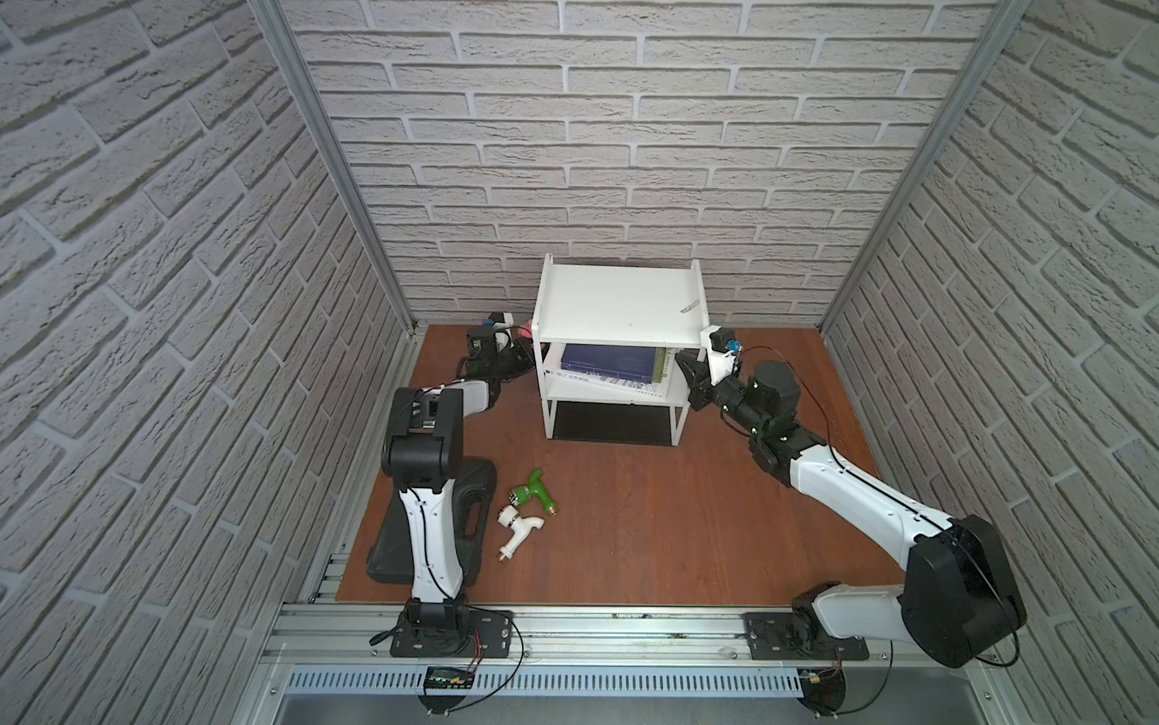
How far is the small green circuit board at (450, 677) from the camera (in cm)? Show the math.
Physical size ≈ 8.5 cm
Edges: (425, 676), (474, 678)
Apparent size = sqrt((474 - 425)^2 + (678 - 676)^2) = 49 px
Focal length ≈ 440 px
Depth = focal length * physical size / apparent size = 440 * 8.5 / 49 = 76.3 cm
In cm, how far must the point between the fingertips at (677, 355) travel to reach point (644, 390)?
10.6
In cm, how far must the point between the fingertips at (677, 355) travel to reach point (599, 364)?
16.0
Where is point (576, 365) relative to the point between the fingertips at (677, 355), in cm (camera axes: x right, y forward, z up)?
-18.9, 7.5, -1.7
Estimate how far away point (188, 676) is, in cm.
59.9
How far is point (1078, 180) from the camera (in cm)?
60.5
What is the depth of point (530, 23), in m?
0.728
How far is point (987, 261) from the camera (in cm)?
75.0
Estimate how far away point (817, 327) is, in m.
1.250
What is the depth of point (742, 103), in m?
0.825
